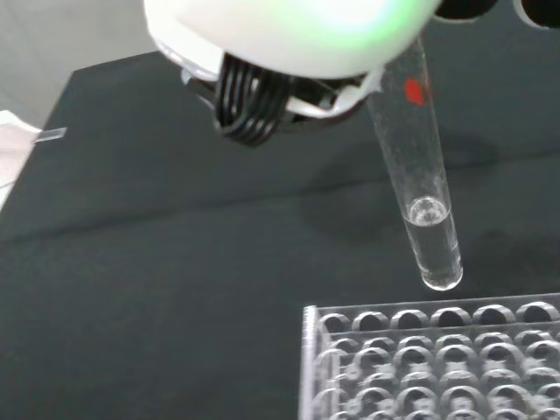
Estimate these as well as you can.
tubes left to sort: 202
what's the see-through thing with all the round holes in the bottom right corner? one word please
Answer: rack
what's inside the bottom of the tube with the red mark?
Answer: there's some clear liquid in the bottom of the tube.
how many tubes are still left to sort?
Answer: there are 202 tubes left to sort.
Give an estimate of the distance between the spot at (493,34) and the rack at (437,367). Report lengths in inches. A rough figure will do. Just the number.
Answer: 16
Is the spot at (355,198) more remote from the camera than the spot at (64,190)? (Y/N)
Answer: N
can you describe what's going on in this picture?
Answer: a white gripper with a green glow is at the top, with a clear test tube that has some clear liquid in it and a red mark near the top. below it, a clear rack with rows of round holes sits on a black surface. there's also something whitish at the left edge.
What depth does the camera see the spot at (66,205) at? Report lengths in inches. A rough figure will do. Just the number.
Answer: 24
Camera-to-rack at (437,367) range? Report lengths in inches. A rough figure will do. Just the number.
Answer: 14
